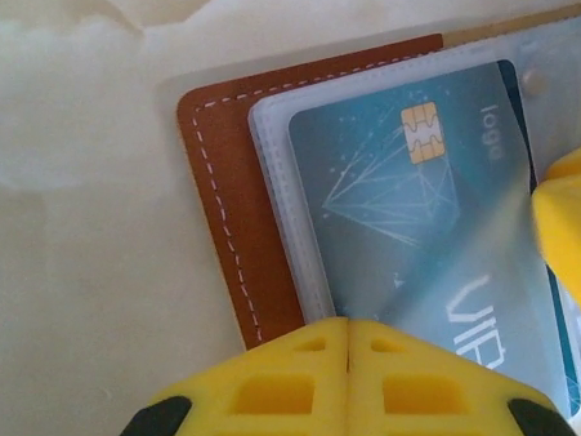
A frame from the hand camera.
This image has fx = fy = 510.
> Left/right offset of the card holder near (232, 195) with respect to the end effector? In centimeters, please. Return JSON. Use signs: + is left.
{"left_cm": 2.2}
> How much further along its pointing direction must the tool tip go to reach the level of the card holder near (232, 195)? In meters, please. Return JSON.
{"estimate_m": 0.015}
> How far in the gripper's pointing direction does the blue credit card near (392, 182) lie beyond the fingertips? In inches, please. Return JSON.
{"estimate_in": 0.7}
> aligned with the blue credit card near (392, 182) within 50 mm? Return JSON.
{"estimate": true}
